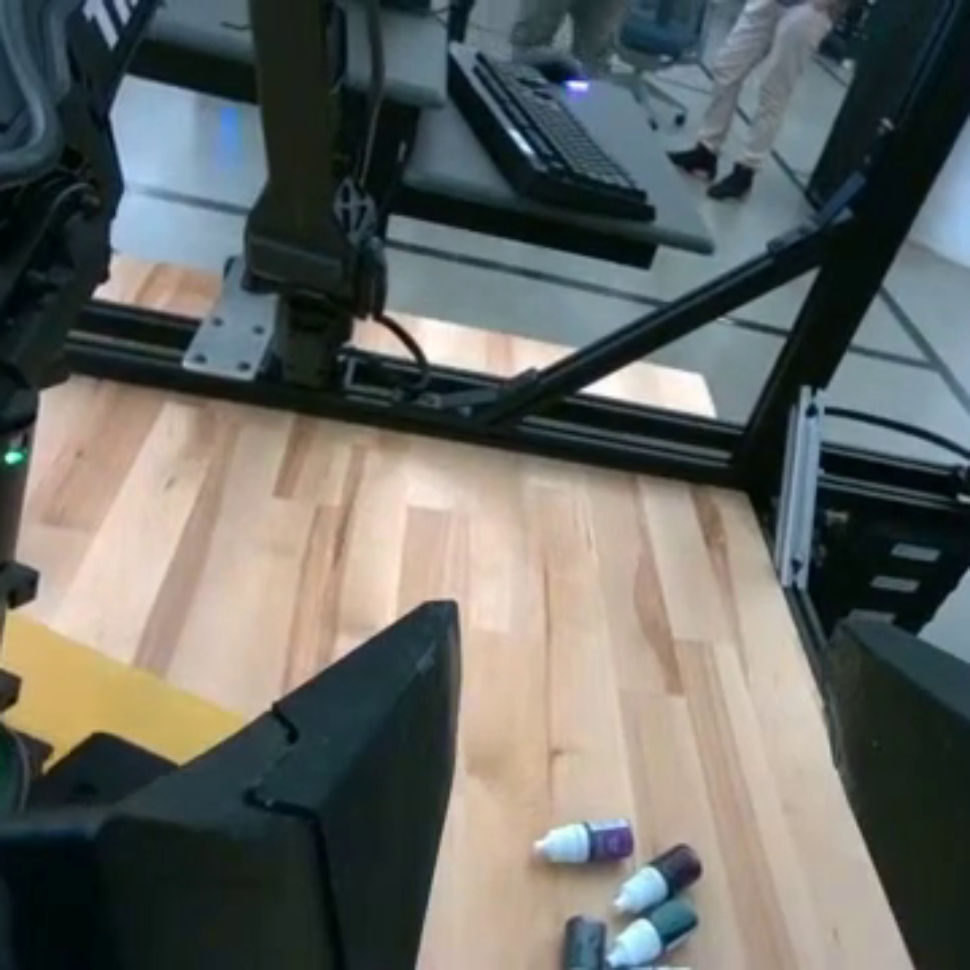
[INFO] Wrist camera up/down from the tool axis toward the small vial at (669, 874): Down.
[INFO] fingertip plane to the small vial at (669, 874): 23.3 cm.
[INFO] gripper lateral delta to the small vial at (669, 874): 3.5 cm to the right.
